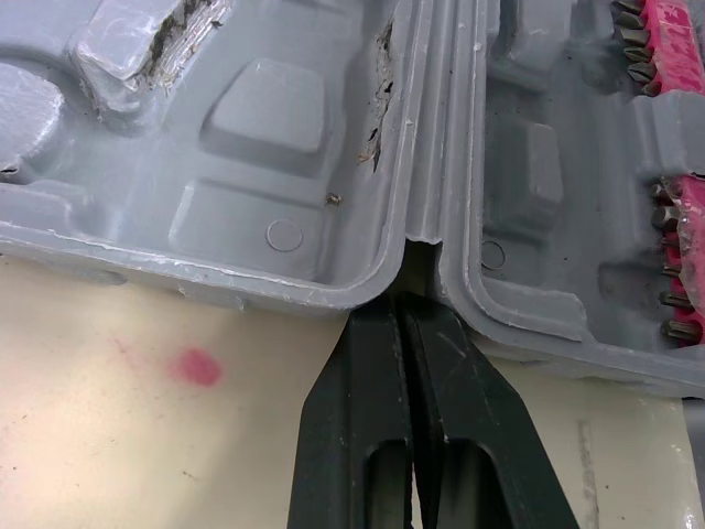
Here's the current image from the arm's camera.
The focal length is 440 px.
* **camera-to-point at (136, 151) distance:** 4in
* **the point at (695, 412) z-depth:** 4in
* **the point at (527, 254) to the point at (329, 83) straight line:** 3in
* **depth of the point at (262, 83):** 4in
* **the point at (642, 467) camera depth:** 4in
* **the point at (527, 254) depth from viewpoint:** 4in
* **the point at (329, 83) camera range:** 5in
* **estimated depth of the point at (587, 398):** 4in
